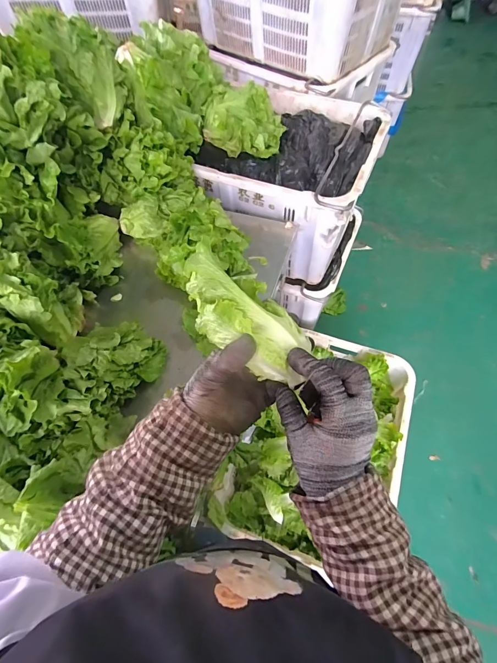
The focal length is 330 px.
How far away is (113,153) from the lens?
0.783m

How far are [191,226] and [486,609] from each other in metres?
1.558

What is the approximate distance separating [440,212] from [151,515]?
211.3cm

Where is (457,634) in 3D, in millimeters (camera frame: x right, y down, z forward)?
(164, 238, 262)

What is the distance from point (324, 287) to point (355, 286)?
77.9cm

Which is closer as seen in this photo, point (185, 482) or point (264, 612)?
point (264, 612)

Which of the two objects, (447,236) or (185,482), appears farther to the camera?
(447,236)

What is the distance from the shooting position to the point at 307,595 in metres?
0.244

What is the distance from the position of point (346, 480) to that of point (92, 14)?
1.797m

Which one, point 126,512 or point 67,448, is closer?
point 126,512

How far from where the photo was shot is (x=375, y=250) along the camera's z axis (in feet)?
6.164

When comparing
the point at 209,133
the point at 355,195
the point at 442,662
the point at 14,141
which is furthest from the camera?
the point at 209,133

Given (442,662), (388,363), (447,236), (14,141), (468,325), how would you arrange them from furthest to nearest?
1. (447,236)
2. (468,325)
3. (388,363)
4. (14,141)
5. (442,662)

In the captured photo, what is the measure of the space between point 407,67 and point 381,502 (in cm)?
217.4

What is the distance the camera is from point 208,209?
71.6 cm

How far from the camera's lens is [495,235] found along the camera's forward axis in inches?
70.31

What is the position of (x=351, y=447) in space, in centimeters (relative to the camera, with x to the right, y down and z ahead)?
(8.3, 9.4, 27.0)

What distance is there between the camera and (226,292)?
32.6 cm

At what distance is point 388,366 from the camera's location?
1107 millimetres

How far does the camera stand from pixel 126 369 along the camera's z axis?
59.6 cm

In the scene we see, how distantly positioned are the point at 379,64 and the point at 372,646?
1.619 m

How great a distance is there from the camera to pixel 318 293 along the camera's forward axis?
111.3 centimetres

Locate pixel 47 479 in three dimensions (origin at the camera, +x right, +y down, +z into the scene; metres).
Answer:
(-0.265, 0.195, 0.440)
